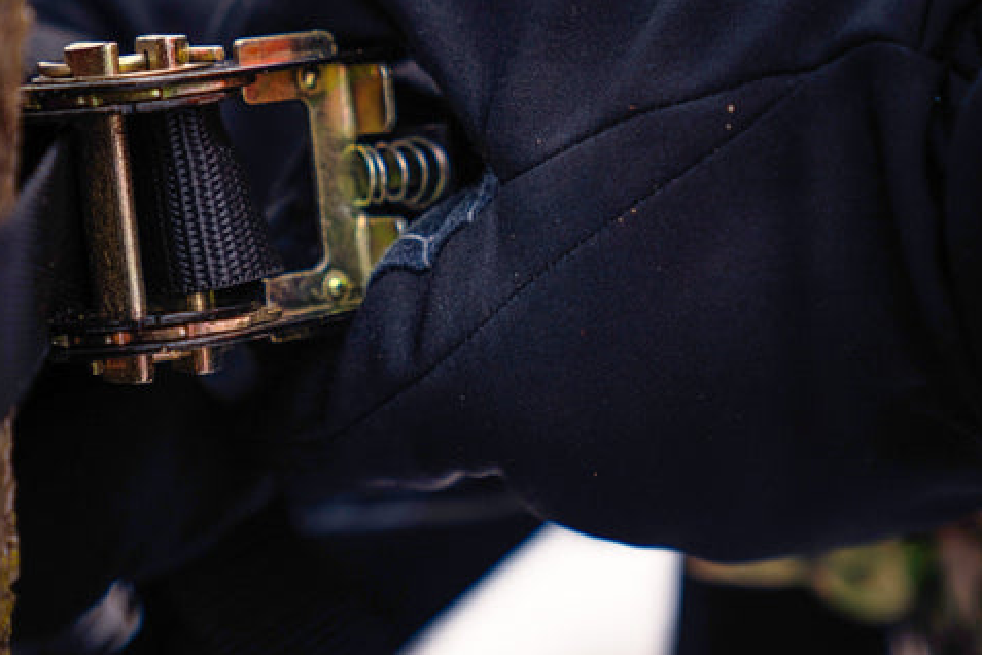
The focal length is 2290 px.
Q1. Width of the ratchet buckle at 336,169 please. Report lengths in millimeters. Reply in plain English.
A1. In reality, the ratchet buckle at 336,169 is 45 mm wide.

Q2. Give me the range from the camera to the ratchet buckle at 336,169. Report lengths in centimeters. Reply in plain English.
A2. Relative to the camera, the ratchet buckle at 336,169 sits at a depth of 33.8 cm.

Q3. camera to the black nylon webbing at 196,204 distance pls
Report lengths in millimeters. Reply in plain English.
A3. Seen from the camera, the black nylon webbing at 196,204 lies at a depth of 314 mm.

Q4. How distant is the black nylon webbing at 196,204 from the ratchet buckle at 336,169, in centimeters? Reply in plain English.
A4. A string stretched from the ratchet buckle at 336,169 to the black nylon webbing at 196,204 would measure 3.1 cm.

